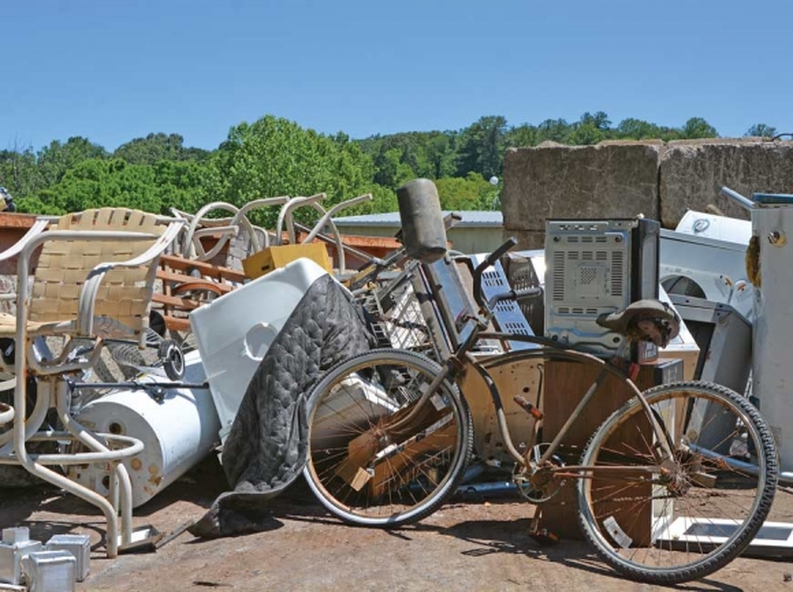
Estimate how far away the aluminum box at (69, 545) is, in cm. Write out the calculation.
Opposite edges: (77, 533), (77, 581)
Real span ~ 18.0 cm
Apparent span = 581 - 533 = 48 px
Focal length ~ 1070 px
Depth = focal length * real span / apparent span = 1070 * 18.0 / 48 = 401.2 cm
